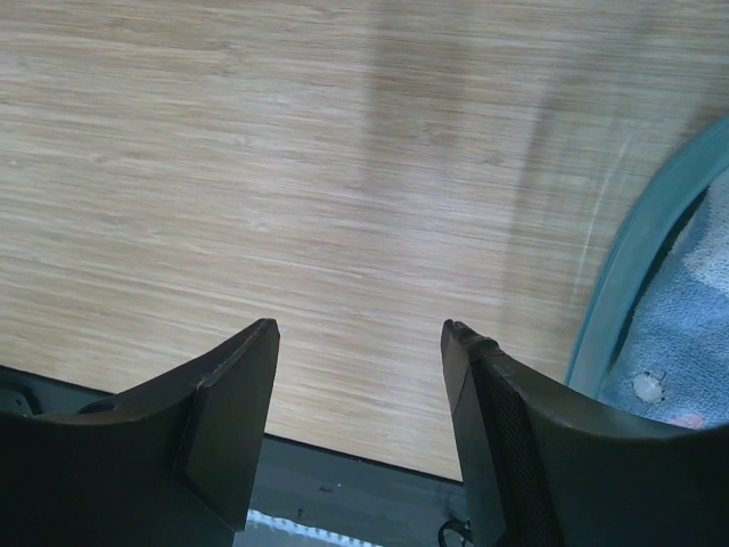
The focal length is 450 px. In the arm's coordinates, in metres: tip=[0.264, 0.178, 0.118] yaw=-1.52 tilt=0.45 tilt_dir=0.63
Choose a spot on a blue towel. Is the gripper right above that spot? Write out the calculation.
Blue towel: pixel (666, 376)
Spot straight below the gripper: (410, 214)
Offset right in the picture ≈ 0.123 m
Offset up in the picture ≈ -0.041 m
Picture right, in the arm's axes = (cos(yaw), sin(yaw)) = (cos(-1.52), sin(-1.52)) = (0.051, -0.999)
Picture up, in the arm's axes = (-sin(yaw), cos(yaw)) = (0.999, 0.051)
Move = offset right × picture right + offset up × picture up = 0.123 × (0.051, -0.999) + (-0.041) × (0.999, 0.051) = (-0.035, -0.125) m
Target = tip + move = (0.264, 0.178) + (-0.035, -0.125) = (0.229, 0.053) m
Length of the move = √((-0.035)² + (-0.125)²) = 0.130 m
Lined up (within 0.02 m)? 0.130 ≥ 0.02, so no
